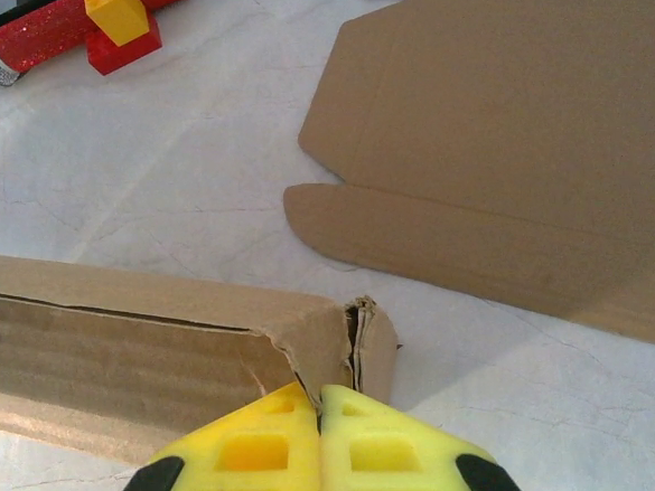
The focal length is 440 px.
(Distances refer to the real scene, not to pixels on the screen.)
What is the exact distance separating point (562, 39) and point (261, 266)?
0.824ft

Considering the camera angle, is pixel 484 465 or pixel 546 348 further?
pixel 546 348

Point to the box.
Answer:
(127, 321)

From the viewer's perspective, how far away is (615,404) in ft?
0.757

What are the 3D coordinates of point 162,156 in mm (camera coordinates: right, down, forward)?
(-134, -73, 351)

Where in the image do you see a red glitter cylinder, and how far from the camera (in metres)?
(37, 36), 0.385 metres

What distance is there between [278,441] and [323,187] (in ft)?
0.801

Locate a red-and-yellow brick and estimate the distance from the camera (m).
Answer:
(115, 25), 0.355 m

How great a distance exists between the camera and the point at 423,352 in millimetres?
260

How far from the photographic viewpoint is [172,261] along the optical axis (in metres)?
0.321

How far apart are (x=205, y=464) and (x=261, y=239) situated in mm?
250

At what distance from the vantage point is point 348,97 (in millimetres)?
320

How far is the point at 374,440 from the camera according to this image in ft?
0.233

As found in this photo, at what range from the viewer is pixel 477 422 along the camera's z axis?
0.799 ft

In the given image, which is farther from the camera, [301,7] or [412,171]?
[301,7]

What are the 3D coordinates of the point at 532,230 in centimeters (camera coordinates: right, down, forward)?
(12.0, -0.9, 26.2)

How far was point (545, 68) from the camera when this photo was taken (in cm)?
29.0

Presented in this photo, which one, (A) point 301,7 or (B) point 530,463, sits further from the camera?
(A) point 301,7

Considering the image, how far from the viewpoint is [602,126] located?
27.0 cm

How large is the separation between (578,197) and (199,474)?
10.52 inches
